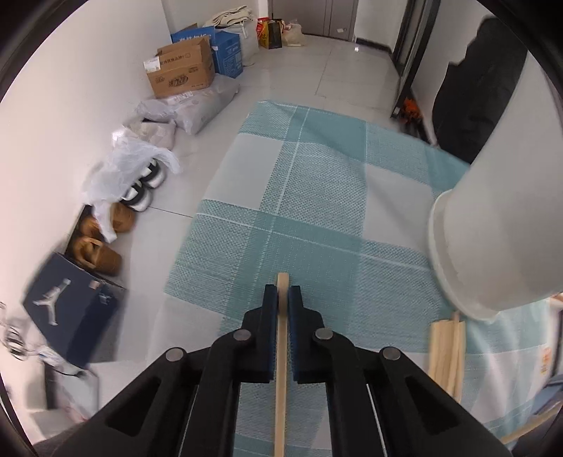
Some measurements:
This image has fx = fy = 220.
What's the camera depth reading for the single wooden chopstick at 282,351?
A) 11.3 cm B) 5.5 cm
A
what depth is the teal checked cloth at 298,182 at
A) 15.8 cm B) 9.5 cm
A
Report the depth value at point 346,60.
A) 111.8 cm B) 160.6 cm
A
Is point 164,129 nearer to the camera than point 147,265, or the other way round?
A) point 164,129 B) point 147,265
B
